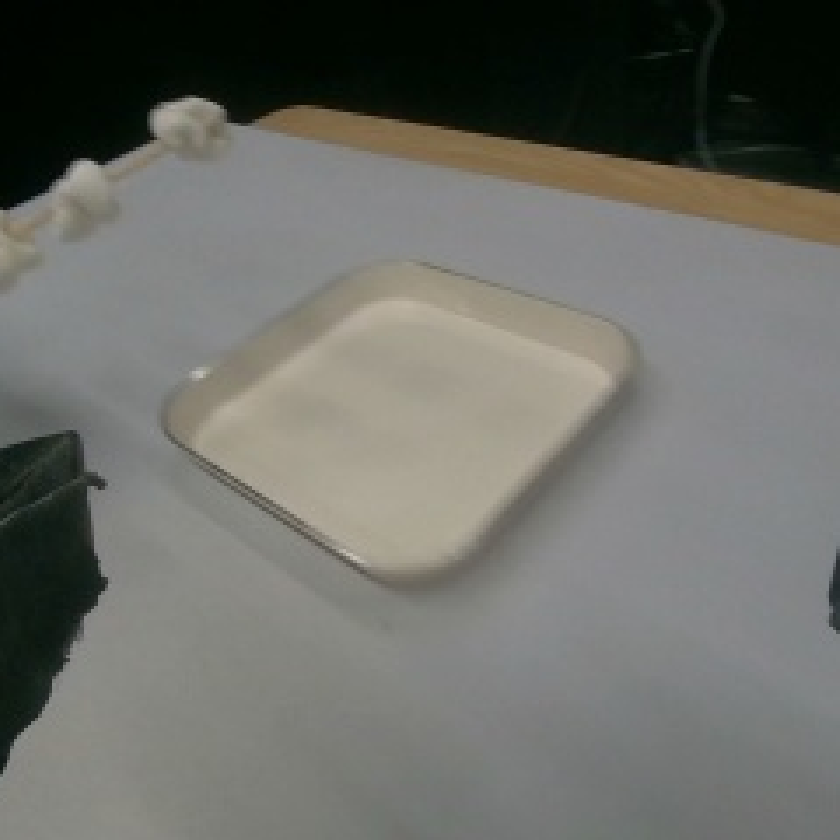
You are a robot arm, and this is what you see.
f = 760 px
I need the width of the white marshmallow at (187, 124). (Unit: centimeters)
2.2 centimeters

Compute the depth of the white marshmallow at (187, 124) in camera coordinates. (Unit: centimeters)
23.1 centimeters

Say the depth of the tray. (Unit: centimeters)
31.2 centimeters

